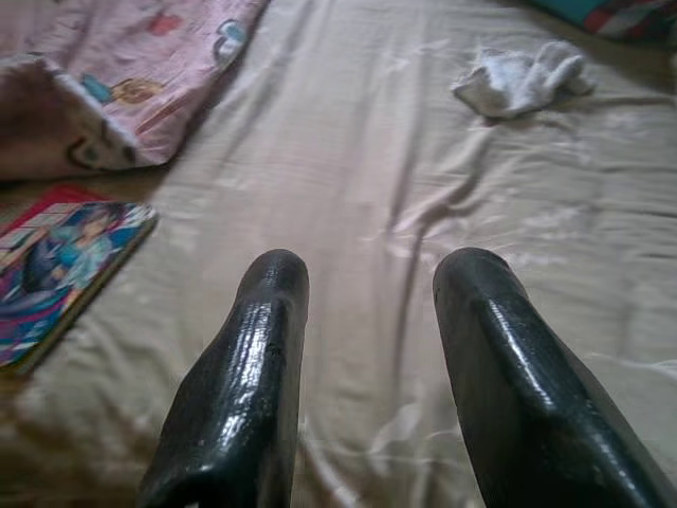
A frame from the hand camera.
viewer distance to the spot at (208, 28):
69.0 centimetres
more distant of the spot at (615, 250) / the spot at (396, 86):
The spot at (396, 86)
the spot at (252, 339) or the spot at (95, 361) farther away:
The spot at (95, 361)
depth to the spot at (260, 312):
7.0 centimetres
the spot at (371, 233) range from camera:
46.8 centimetres
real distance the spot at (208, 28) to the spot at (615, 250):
66.6 centimetres
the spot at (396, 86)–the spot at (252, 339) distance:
63.8 centimetres
